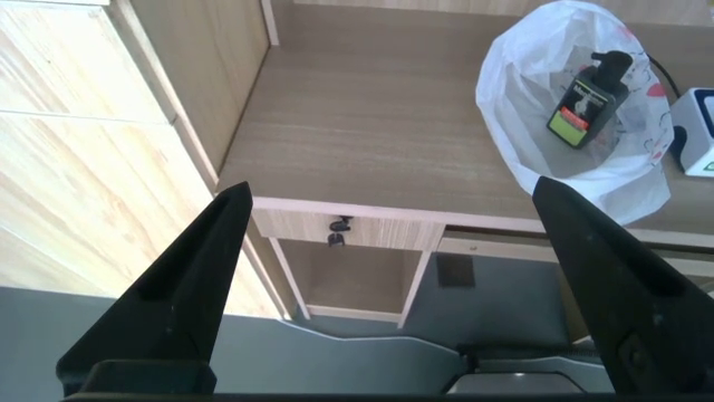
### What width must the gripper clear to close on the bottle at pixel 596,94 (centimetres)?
It measures about 6 cm.

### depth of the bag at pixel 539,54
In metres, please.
About 0.55 m from the camera.

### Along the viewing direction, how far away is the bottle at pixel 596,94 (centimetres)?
It's 44 cm away.

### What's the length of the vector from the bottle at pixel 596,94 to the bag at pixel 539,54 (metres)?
About 0.14 m, straight-line.

